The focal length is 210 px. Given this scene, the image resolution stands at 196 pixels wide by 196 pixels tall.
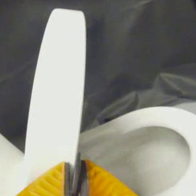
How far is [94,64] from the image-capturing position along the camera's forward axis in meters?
1.030

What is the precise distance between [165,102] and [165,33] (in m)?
0.462

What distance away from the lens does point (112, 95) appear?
45.70 inches

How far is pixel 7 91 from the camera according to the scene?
3.164 ft

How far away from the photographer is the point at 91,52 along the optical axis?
985 millimetres

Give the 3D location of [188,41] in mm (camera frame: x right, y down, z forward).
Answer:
(488, -325, 980)

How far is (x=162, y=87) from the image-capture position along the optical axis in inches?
46.56

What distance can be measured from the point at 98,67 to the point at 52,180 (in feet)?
3.123

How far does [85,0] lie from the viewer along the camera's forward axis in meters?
0.823

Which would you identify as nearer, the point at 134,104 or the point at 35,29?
the point at 35,29

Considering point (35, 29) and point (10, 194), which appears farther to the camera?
point (35, 29)

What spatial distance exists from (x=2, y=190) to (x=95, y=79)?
795 millimetres

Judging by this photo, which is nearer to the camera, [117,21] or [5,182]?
[5,182]

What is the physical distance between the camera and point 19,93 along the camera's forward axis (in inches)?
39.01

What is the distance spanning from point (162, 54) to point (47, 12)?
63.7 centimetres

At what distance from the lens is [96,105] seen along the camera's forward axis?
116.4cm

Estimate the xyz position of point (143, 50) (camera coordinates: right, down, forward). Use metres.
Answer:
(0.243, -0.276, 1.033)
